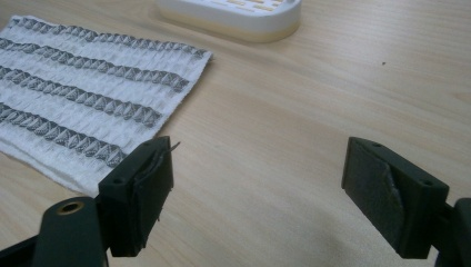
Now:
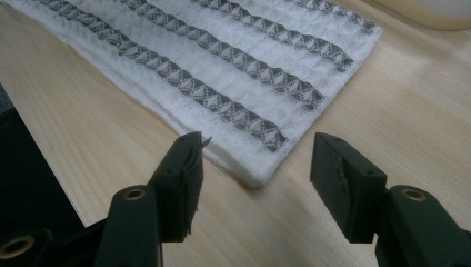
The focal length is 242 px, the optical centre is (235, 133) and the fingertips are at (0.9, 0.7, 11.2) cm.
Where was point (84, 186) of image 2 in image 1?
out of view
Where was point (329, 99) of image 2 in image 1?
[166, 115]
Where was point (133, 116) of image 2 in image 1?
[9, 169]
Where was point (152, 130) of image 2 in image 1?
[24, 177]
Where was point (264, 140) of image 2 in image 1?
[107, 160]
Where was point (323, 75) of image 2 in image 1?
[162, 98]
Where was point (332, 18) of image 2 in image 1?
[172, 53]
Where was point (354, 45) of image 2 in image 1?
[189, 69]
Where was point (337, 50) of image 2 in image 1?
[175, 76]
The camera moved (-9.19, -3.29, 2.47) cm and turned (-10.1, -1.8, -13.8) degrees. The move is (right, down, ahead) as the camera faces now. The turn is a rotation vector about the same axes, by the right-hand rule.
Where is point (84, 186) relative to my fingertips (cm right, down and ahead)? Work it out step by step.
In image 1: out of view, so can't triangulate
Estimated depth ≈ 13.0 cm
Right of the camera = (x - centre x) · depth / focal length = (84 - 235) · 13.0 / 242 = -8.1 cm
Down from the camera = (y - centre y) · depth / focal length = (186 - 133) · 13.0 / 242 = 2.8 cm
Offset = (right, down, depth) - fingertips = (-8.1, 2.8, 13.0) - (0.9, 0.7, 11.2) = (-9.0, 2.1, 1.8) cm
Would the fingertips close on that exact spot? no
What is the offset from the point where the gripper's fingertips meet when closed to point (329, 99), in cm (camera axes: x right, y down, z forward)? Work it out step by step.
In image 1: (166, 115)
Lens distortion: small
Without the rotation = (166, 115) rotated by (10.1, 1.8, 13.8) degrees = (183, 56)
Disparity in x = 183 - 329 = -146 px
Pixels from centre = 183 - 235 = -52 px
Depth = (focal length · move right - pixels from centre · move ahead) / disparity = (242 · (-9.19) - (-52) · 2.47) / (-146) = (-2223.98 - (-128.44)) / (-146) = -2095.54 / (-146) = 14.4 cm
Right of the camera = (x - centre x) · depth / focal length = (329 - 235) · 14.4 / 242 = 5.6 cm
Down from the camera = (y - centre y) · depth / focal length = (99 - 133) · 14.4 / 242 = -2.0 cm
Offset = (right, down, depth) - fingertips = (5.6, -2.0, 14.4) - (0.9, 0.7, 11.2) = (4.7, -2.7, 3.2) cm
Would the fingertips close on that exact spot? no
